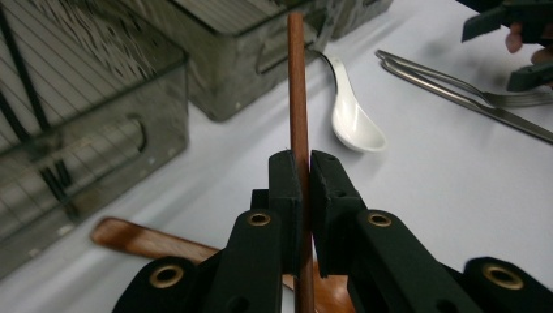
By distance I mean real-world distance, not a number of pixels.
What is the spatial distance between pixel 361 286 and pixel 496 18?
0.35 metres

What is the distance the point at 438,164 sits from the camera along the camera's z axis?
0.25 metres

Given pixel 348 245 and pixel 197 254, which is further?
pixel 197 254

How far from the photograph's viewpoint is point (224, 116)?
0.705 ft

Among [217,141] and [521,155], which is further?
[521,155]

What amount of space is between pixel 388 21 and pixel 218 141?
11.66 inches

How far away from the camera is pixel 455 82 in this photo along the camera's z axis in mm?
318

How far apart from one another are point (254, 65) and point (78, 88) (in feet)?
0.43

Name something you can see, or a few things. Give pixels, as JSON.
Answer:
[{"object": "thin brown chopstick", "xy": [299, 77]}]

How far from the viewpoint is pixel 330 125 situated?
0.24 metres

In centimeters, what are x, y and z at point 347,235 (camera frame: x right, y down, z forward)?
(1.9, 2.1, 7.6)

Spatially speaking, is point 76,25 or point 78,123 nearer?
point 78,123

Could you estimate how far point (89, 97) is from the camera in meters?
0.20

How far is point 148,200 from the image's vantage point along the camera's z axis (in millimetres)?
175

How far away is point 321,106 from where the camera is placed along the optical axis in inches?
10.01

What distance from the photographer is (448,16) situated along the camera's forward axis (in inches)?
16.34

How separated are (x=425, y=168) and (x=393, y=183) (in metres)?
0.04

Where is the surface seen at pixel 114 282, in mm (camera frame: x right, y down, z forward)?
(-85, 66, 148)
